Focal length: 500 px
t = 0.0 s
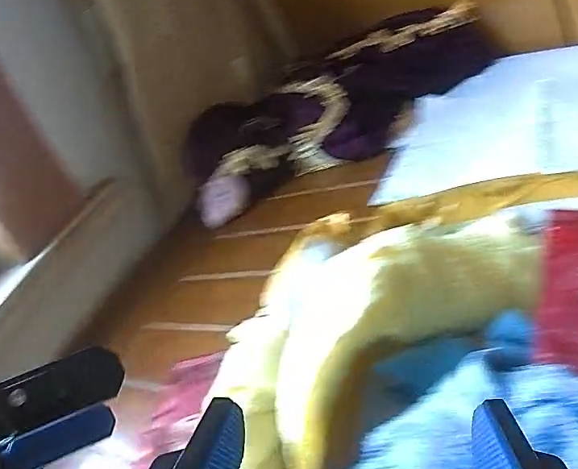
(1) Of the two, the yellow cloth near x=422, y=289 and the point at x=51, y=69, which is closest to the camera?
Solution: yellow cloth near x=422, y=289
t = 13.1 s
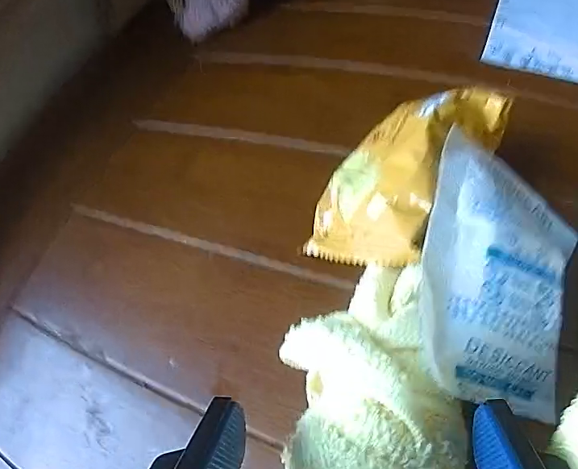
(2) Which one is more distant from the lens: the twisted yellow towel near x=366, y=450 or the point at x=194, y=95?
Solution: point at x=194, y=95
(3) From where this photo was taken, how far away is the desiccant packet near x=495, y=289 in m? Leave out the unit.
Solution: 0.124
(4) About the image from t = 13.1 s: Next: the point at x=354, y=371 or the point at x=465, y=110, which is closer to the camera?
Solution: point at x=354, y=371
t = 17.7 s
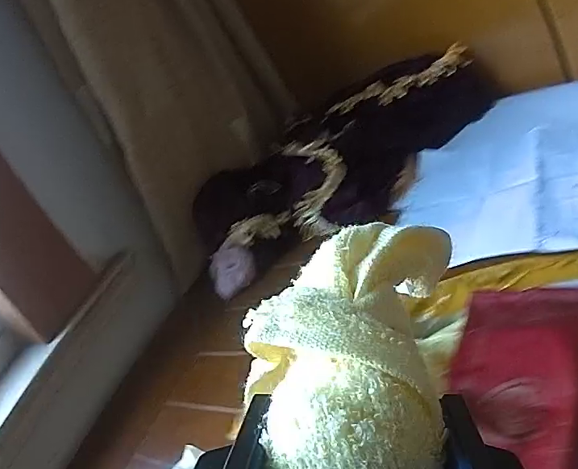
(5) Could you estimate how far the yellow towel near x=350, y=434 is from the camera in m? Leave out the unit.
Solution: 0.086
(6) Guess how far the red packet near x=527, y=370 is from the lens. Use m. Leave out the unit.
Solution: 0.196
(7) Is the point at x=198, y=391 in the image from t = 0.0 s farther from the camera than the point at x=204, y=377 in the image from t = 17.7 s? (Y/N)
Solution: N
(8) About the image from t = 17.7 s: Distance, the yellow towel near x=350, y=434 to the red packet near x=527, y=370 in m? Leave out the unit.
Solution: 0.147
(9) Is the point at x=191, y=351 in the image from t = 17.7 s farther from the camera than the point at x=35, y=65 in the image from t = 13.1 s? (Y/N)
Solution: Y
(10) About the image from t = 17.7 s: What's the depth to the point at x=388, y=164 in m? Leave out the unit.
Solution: 0.541
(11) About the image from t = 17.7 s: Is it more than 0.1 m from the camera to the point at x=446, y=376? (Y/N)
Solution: Y
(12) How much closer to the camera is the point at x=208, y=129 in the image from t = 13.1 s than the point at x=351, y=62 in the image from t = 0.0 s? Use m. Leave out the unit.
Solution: 0.346
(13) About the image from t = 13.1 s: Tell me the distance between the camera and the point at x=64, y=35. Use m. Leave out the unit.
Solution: 0.342
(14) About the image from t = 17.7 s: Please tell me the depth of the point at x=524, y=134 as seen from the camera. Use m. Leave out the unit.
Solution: 0.486
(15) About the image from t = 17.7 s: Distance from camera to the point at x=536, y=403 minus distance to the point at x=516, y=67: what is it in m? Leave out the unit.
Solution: -0.395
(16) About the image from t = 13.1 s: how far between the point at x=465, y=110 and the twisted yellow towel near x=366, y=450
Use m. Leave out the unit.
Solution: 0.116
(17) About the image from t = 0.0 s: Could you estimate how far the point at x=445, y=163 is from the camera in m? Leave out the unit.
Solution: 0.429
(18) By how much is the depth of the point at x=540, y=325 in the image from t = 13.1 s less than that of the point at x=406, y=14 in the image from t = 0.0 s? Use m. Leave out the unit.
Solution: 0.455
